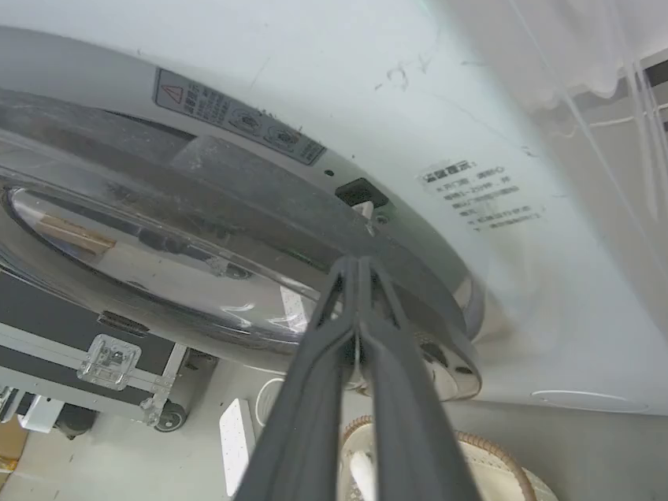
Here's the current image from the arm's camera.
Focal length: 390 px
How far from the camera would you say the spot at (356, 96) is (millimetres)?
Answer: 129 millimetres
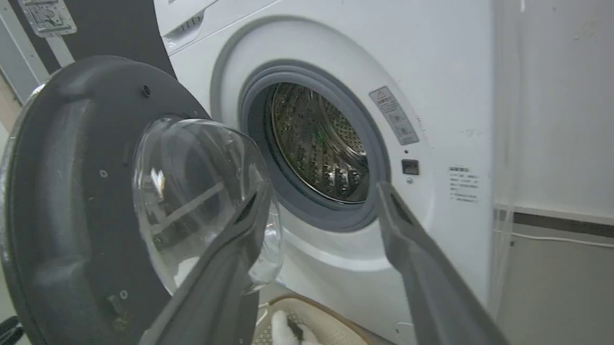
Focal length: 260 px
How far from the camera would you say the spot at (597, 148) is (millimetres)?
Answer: 586 millimetres
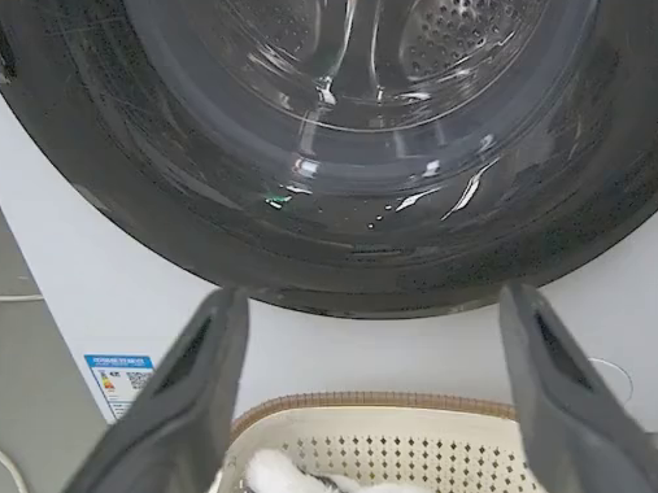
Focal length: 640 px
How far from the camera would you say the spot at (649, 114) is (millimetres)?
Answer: 383 millimetres
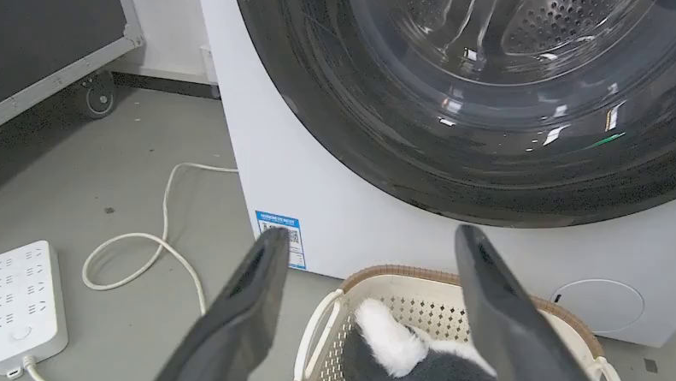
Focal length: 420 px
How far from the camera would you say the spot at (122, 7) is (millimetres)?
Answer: 1168 millimetres
